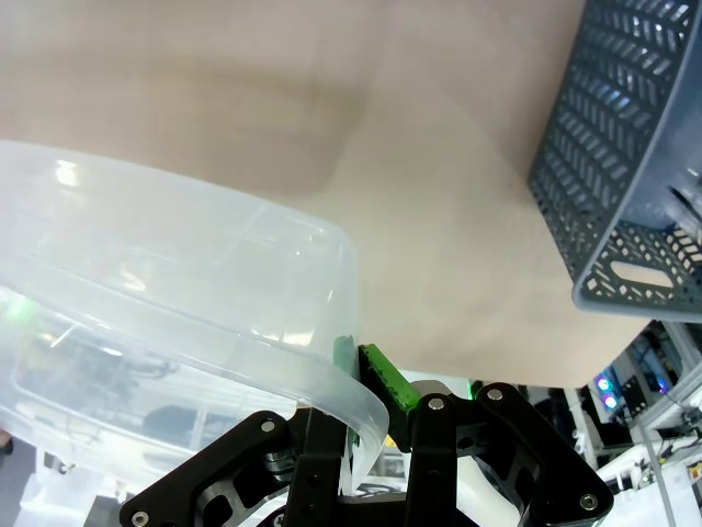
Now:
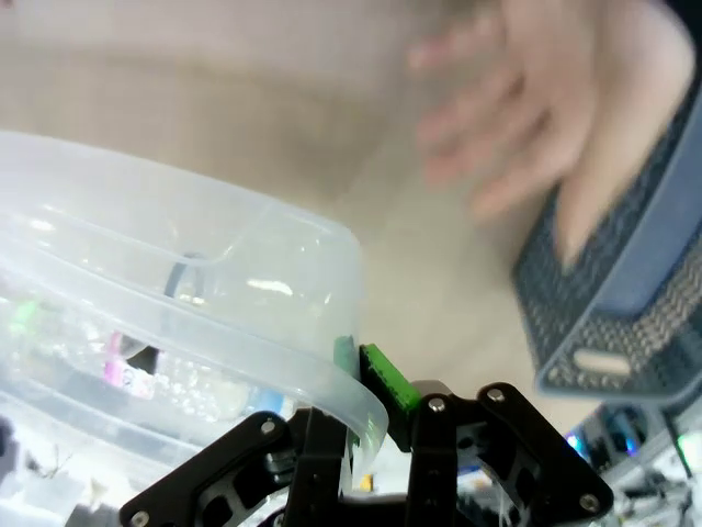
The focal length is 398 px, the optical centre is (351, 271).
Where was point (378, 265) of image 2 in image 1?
[374, 182]
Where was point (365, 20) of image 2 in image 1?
out of view
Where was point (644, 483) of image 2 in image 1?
[682, 422]
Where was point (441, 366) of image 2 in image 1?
[461, 298]
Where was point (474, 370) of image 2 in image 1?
[498, 301]
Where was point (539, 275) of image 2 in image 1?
[559, 171]
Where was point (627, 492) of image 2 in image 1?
[665, 432]
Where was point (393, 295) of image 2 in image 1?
[396, 218]
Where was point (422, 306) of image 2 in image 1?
[431, 228]
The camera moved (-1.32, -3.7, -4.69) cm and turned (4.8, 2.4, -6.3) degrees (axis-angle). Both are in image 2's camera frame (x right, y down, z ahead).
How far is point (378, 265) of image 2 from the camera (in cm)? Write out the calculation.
In image 1: (374, 182)
Lens distortion: small
Corrected for the turn = (374, 182) rotated by (-4.8, -2.4, 6.3) degrees = (365, 219)
Parallax in y = 219 - 265 = -46 px
Pixels from centre = 219 - 271 = -52 px
Depth = (focal length * move down - pixels from centre * move ahead) / parallax = (398 * (-3.7) - (-52) * (-4.69)) / (-46) = (-1472.6 - 243.88) / (-46) = -1716.48 / (-46) = 37.3 cm
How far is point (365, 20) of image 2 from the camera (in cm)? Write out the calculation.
In image 1: out of view, so can't triangulate
Depth ≈ 23.8 cm
